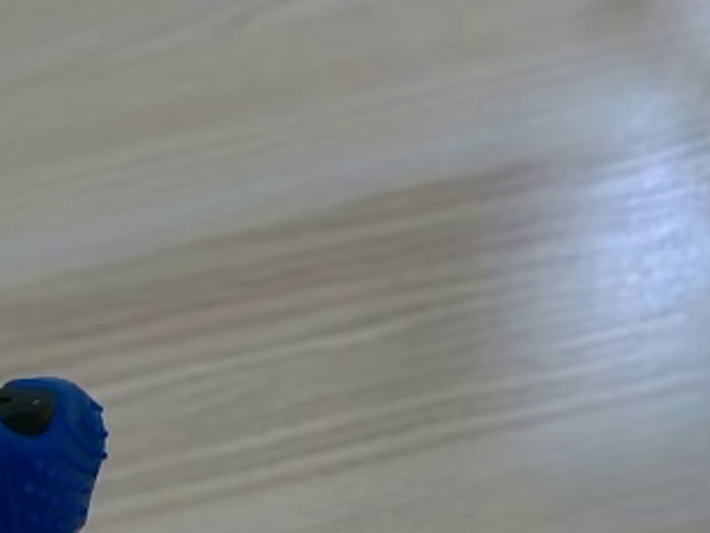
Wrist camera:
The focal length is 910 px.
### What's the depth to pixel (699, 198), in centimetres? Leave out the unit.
26.1

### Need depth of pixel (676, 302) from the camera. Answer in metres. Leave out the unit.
0.247

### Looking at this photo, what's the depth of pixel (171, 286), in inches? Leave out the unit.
10.4

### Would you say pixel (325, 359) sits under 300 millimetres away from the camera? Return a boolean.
true

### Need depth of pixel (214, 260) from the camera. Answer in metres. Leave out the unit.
0.266

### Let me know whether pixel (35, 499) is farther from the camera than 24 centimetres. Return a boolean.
false

